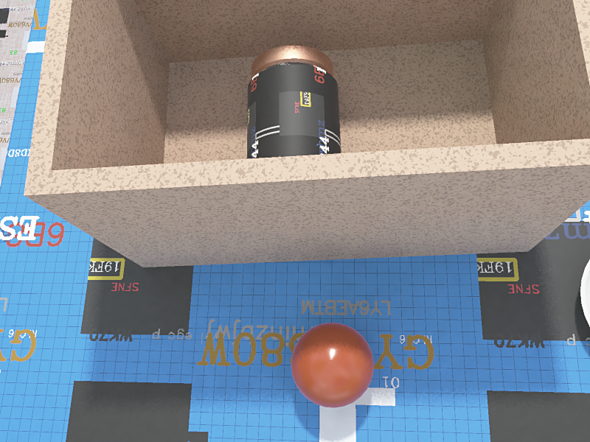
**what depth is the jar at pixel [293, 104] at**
15.6 in

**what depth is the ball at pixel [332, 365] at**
14.0 in

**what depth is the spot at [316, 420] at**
15.8 in

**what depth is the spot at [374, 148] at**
18.0 in

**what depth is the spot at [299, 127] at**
15.4 in

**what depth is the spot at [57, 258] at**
18.1 in

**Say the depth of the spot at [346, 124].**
18.3 in

